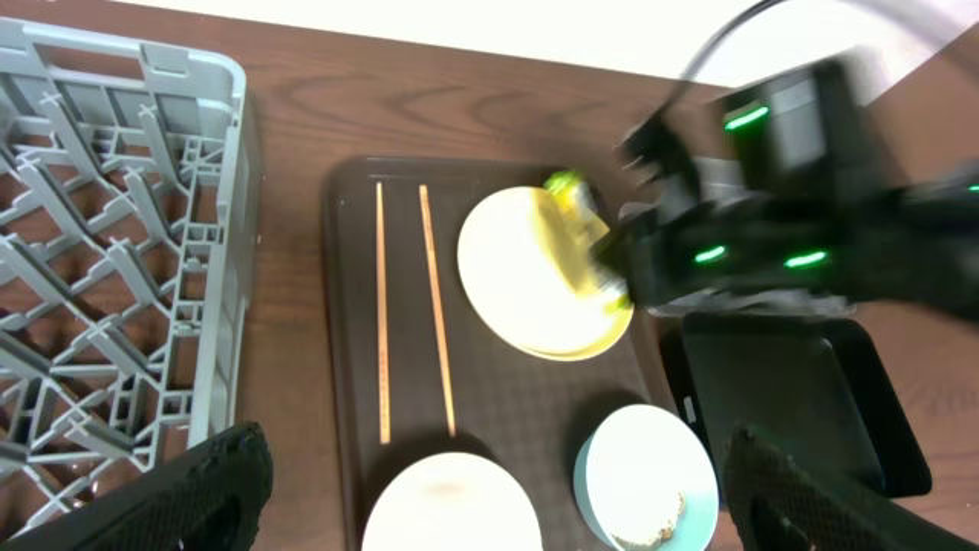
1. To point my fingers straight at the white bowl near x=644, y=459, up or down in my image?
down
2. Need the left-right offset of the white bowl near x=644, y=459 wrt the fingertips. In centimeters, please.
right by 13.1
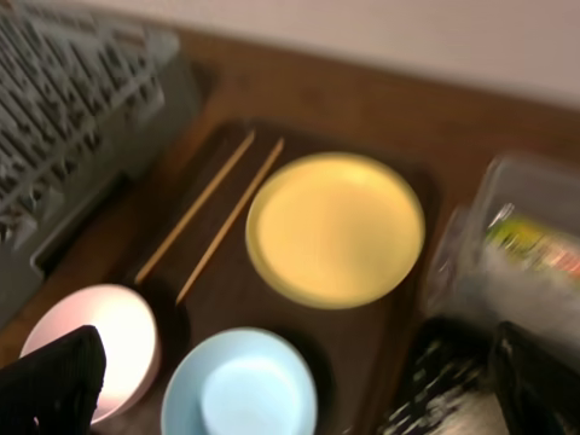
3. To point my fingers straight at the blue bowl near x=239, y=390, up or down in my image?
down
4. Need the left-right offset of the white bowl near x=105, y=307 wrt the fingertips. In centimeters, please.
left by 17.6
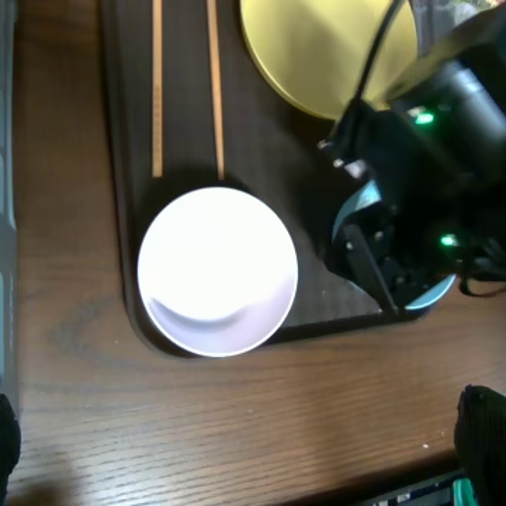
5. Need the left-right offset of the white bowl near x=218, y=262 wrt the fingertips. In centimeters, please.
left by 0.8
